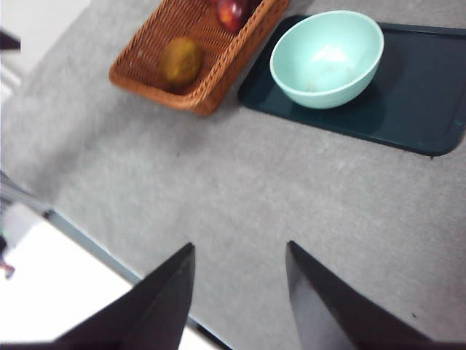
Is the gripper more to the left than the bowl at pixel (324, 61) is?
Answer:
yes
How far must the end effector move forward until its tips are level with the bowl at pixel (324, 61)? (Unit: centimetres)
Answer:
Along the gripper's pointing direction, the bowl at pixel (324, 61) lies ahead of the fingertips by 34 cm.
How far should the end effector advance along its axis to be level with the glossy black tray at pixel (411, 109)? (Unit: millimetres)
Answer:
Along the gripper's pointing direction, the glossy black tray at pixel (411, 109) lies ahead of the fingertips by 249 mm.
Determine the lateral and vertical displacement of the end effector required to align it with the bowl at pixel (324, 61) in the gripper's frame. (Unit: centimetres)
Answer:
The alignment correction needed for the bowl at pixel (324, 61) in the end effector's frame is 11 cm to the right and 5 cm up.
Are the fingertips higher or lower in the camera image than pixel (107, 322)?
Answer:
In the camera image, the fingertips appear higher than pixel (107, 322).
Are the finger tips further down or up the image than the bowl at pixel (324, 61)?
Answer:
In the image, the finger tips appear further down.
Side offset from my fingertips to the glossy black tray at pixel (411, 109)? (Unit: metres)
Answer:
The arm's lateral step to align the jaws with the glossy black tray at pixel (411, 109) is 0.18 m to the right.
